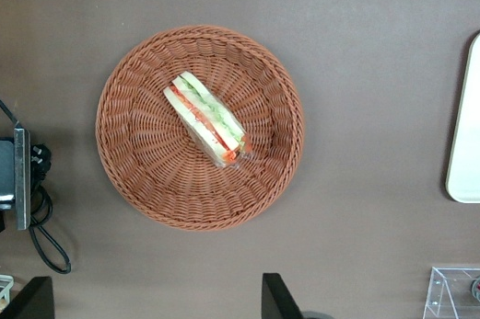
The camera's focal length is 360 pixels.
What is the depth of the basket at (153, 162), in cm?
50.6
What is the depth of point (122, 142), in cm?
54.2
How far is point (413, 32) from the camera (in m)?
0.507
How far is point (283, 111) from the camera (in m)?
0.506
